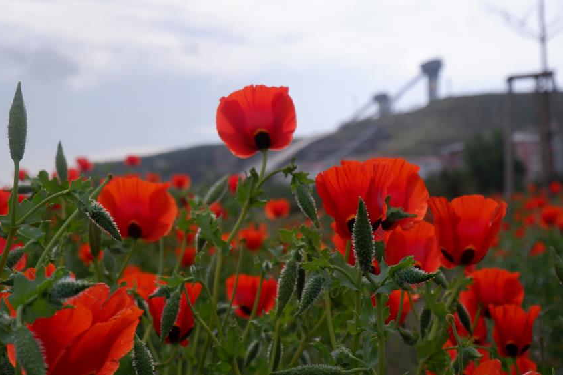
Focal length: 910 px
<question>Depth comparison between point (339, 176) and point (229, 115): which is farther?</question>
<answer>point (229, 115)</answer>
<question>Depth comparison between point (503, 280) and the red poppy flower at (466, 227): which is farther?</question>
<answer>point (503, 280)</answer>
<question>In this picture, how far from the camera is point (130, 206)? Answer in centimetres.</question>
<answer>69.7</answer>
